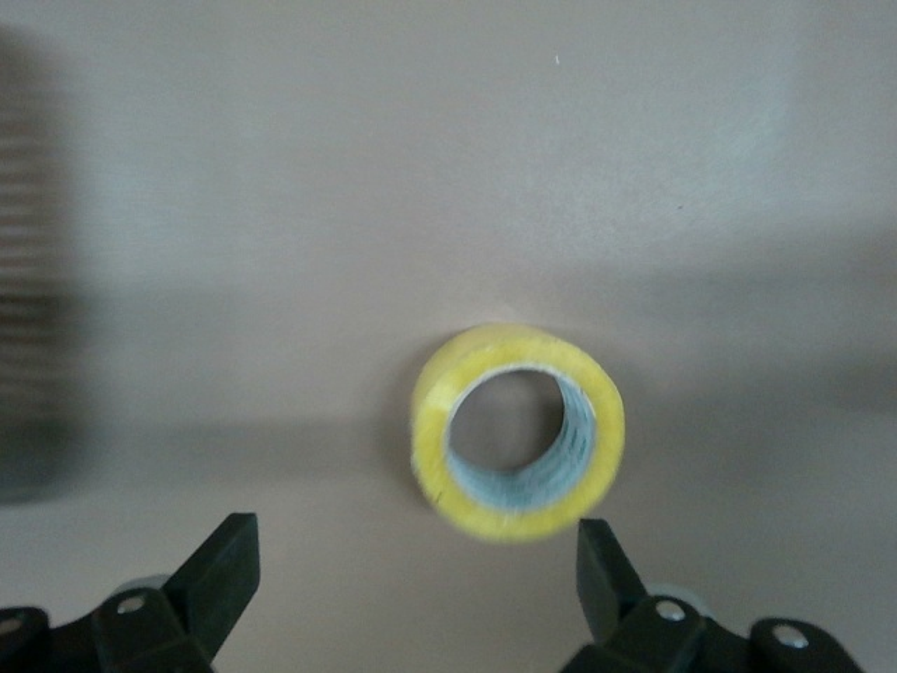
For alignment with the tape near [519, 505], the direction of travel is right.
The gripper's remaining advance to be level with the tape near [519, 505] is 12 cm.
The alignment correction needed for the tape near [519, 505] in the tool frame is 5 cm right and 3 cm down.
